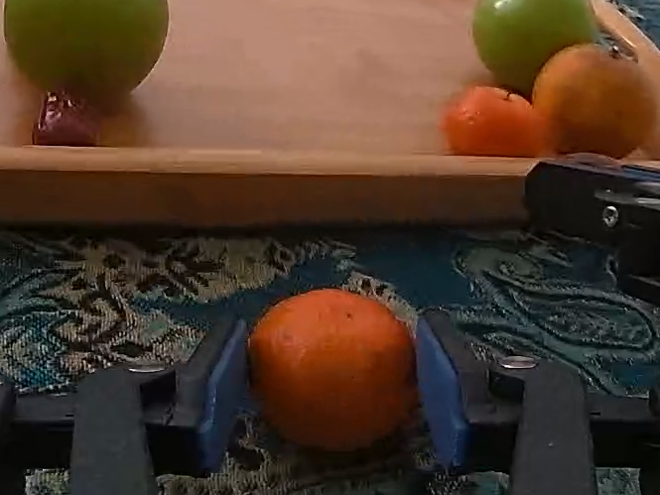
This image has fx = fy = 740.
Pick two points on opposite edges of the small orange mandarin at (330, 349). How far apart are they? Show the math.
Real span ≈ 3.3 cm
Edge pixels: (326, 288), (338, 452)
Span in pixels = √((338 - 326)² + (452 - 288)²) = 164 px
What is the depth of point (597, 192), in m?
0.179
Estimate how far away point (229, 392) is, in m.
0.112
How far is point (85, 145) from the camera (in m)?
0.214
